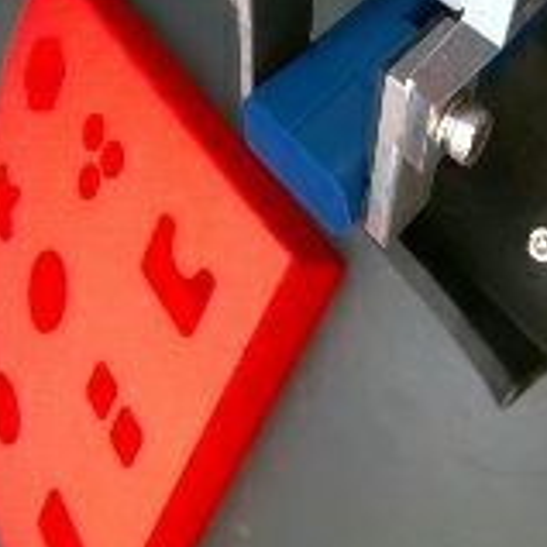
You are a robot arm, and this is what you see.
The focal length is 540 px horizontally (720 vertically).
**Question:** In three-dimensional space, how far apart are the spot at pixel (407,414) and the spot at pixel (411,98)? Answer in a sentence.
**Answer:** Between the spot at pixel (407,414) and the spot at pixel (411,98), the distance is 0.154 metres.

**Question:** Distance from the spot at pixel (177,12) to the spot at pixel (421,321)? Answer in a sentence.
**Answer:** The distance of the spot at pixel (421,321) from the spot at pixel (177,12) is about 0.204 metres.

**Question:** How far does the camera sit from the spot at pixel (177,12)? Answer in a sentence.
**Answer:** The camera is separated from the spot at pixel (177,12) by 0.326 metres.

